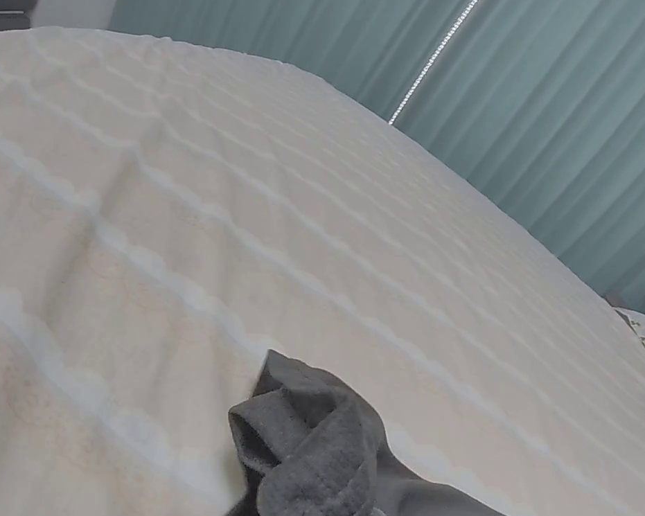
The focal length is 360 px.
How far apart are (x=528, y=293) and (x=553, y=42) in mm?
1283

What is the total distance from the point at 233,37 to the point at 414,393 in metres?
1.868

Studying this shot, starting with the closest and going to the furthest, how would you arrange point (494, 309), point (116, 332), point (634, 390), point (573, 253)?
1. point (116, 332)
2. point (494, 309)
3. point (634, 390)
4. point (573, 253)

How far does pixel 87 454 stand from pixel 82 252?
0.355 feet

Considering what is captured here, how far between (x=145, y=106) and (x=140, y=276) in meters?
0.252

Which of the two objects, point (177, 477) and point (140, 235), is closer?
point (177, 477)

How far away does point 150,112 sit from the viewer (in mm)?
341

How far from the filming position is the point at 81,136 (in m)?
0.251

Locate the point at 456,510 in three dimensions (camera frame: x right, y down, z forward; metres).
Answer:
(0.069, 0.126, 0.147)

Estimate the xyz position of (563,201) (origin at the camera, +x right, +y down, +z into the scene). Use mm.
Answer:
(1063, -288, 1430)

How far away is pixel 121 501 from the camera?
0.314 ft

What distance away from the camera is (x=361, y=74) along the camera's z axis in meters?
1.519

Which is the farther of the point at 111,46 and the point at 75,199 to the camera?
the point at 111,46

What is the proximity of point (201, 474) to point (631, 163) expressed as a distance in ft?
6.110

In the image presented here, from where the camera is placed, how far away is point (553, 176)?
55.40 inches

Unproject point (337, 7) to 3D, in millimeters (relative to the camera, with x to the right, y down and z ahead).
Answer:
(55, -1084, 1426)

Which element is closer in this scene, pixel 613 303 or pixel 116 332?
pixel 116 332

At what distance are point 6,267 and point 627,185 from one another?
1.910m

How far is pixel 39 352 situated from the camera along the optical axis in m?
0.121

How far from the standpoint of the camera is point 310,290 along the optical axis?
0.805 feet

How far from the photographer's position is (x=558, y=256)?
1.523 meters

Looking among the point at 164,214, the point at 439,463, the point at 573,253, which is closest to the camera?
the point at 439,463

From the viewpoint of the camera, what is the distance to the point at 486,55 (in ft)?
4.354
